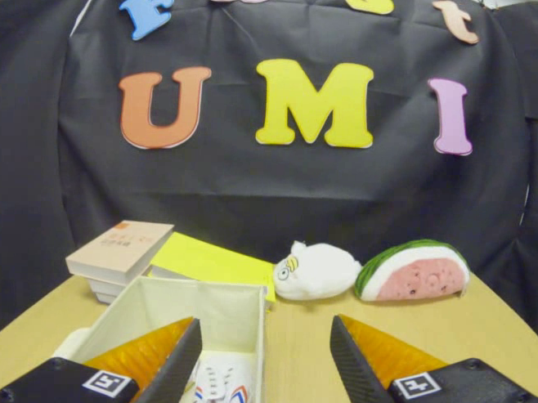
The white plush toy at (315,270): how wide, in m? ~0.186 m
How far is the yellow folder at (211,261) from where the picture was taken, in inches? ~21.2 in
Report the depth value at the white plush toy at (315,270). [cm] ~51.4 cm
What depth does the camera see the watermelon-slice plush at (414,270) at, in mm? ~487 mm
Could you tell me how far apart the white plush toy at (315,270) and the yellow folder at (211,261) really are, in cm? ~21.6 cm
